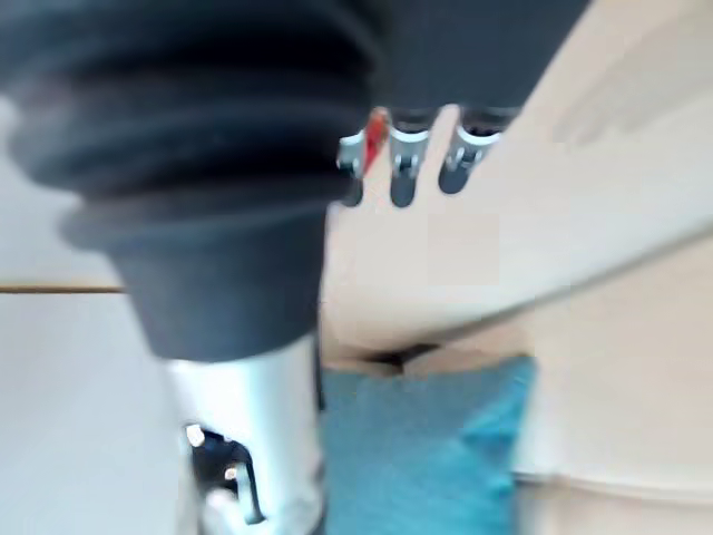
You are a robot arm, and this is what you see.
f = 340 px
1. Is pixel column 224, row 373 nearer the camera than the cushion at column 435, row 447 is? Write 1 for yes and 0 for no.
1
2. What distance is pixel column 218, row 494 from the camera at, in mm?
I'd say 70 mm.
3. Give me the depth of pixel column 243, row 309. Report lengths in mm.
62 mm or so.
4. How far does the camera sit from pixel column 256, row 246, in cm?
Maybe 6.0 cm.
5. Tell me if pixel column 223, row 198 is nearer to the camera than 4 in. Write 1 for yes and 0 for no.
1
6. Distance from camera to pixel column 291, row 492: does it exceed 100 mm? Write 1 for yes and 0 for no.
0
